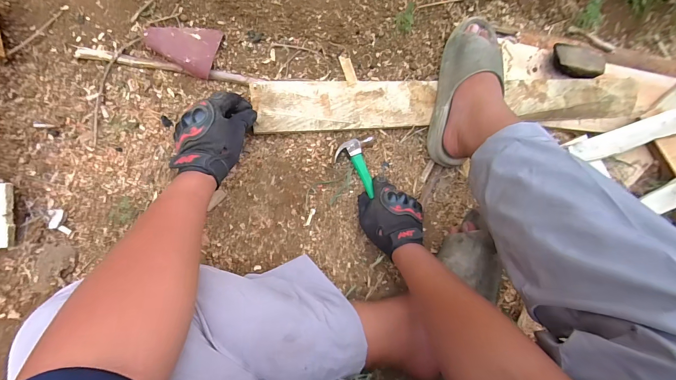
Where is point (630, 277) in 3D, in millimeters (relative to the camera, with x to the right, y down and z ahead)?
(259, 77, 269)

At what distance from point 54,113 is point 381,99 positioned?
0.55 m

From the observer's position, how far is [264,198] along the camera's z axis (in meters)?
0.54

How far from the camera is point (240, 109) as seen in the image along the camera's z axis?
48.1 cm

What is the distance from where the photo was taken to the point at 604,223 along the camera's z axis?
310mm

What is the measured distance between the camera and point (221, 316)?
340mm

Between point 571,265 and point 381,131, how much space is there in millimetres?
383

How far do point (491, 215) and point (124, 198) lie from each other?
564mm

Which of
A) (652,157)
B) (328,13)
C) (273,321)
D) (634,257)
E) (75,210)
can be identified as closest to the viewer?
(634,257)

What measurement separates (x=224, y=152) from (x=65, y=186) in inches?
10.95

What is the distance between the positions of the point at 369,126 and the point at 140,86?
1.309 feet

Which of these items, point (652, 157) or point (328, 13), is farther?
point (652, 157)

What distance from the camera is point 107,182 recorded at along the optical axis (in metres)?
0.49

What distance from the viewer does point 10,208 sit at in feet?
1.42

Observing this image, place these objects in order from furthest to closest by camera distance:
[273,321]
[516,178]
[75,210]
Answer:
[75,210] → [516,178] → [273,321]

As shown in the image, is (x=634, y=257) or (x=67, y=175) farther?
(x=67, y=175)

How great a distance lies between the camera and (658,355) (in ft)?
0.74

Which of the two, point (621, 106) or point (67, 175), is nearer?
point (67, 175)

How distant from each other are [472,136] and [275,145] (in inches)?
13.60

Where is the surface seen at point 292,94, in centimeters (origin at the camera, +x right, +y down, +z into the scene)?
(-8.2, -17.1, 54.1)

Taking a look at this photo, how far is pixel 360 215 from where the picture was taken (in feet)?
1.80

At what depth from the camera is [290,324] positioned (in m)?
0.37

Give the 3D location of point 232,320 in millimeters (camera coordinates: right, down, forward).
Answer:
(-119, 147, 343)
